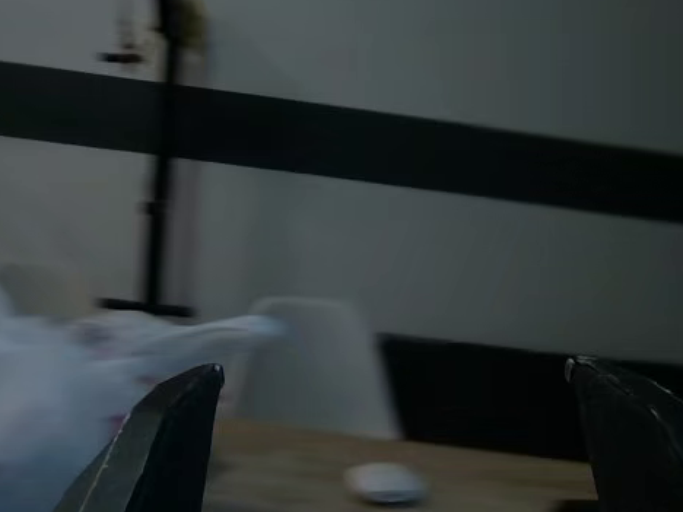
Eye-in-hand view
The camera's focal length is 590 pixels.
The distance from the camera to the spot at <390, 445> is 80.2 centimeters.
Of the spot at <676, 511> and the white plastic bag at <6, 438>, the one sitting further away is the white plastic bag at <6, 438>.
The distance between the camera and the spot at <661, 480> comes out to 7.6 centimeters.
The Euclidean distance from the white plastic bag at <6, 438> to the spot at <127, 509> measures 32.8 centimeters.
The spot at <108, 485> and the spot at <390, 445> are 77.4 centimeters apart.
